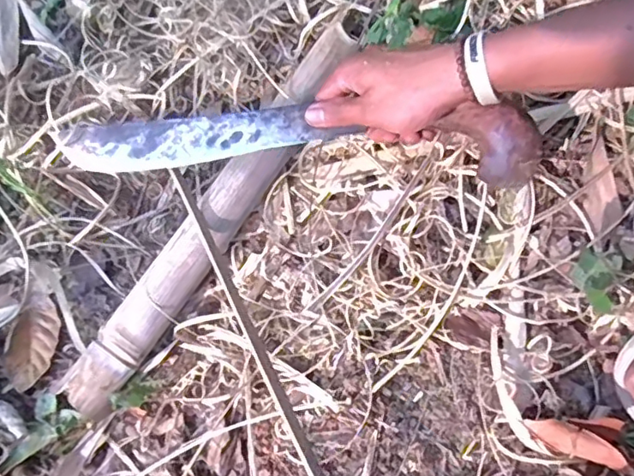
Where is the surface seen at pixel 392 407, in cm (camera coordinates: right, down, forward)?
(6.3, 14.0, 46.6)

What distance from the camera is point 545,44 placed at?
356 mm

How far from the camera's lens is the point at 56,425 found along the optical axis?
0.46 meters

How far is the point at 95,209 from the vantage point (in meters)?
0.53

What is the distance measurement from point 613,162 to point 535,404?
226mm

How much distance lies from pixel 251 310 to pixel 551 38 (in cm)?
31.5

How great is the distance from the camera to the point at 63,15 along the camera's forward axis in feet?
1.87

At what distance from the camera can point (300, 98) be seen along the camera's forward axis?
50.4 centimetres

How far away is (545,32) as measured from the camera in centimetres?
35.7

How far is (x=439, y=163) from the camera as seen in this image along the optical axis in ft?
1.65

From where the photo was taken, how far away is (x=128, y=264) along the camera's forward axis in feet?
1.68

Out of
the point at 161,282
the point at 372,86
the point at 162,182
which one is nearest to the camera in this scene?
the point at 372,86

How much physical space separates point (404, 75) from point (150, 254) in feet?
0.91

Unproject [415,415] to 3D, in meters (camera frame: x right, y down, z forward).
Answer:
(0.081, 0.146, 0.464)

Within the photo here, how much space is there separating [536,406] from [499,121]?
0.761ft

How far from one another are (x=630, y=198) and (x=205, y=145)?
373 mm

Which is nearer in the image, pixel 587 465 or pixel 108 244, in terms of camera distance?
pixel 587 465

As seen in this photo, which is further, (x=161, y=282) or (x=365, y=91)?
(x=161, y=282)

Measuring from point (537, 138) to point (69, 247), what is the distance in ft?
1.33

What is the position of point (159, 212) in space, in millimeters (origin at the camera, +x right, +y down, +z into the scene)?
(-146, -23, 523)

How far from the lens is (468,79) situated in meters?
0.38

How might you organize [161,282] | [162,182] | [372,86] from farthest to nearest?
[162,182] → [161,282] → [372,86]

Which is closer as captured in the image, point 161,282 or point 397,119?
point 397,119
